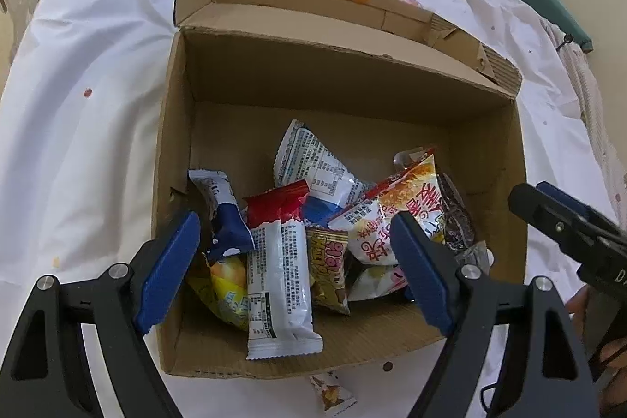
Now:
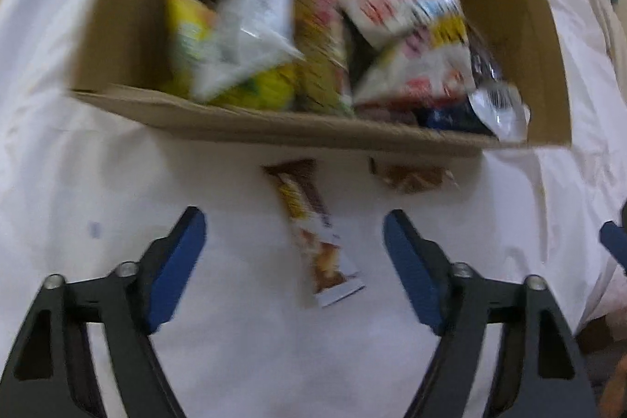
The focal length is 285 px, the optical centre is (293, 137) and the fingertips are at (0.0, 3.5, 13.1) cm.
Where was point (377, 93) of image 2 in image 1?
[368, 298]
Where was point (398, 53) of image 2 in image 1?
[386, 272]
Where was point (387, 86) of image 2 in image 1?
[376, 295]
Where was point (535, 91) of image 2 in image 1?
[501, 234]
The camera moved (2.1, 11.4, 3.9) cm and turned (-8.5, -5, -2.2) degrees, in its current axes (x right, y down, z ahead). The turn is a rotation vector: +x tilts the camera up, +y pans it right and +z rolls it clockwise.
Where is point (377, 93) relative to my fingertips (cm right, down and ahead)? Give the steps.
Match in image 1: (368, 298)
Lens distortion: too large to triangulate
Estimated depth ≈ 14.7 cm
Right of the camera ≈ 4.5 cm
Down from the camera ≈ -2.4 cm
From the fingertips = (right, down, depth) − fingertips = (4.5, -2.4, 14.7) − (0.0, 3.5, 13.1) = (4.5, -5.9, 1.6) cm
Is that point where the fingertips would close? no
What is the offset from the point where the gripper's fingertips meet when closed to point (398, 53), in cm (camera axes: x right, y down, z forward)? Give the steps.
Match in image 1: (386, 272)
Lens distortion: too large to triangulate
Estimated depth ≈ 13.7 cm
Right of the camera ≈ 5.4 cm
Down from the camera ≈ -4.4 cm
From the fingertips = (right, down, depth) − fingertips = (5.4, -4.4, 13.7) − (0.0, 3.5, 13.1) = (5.4, -7.9, 0.6) cm
Is that point where the fingertips would close? no
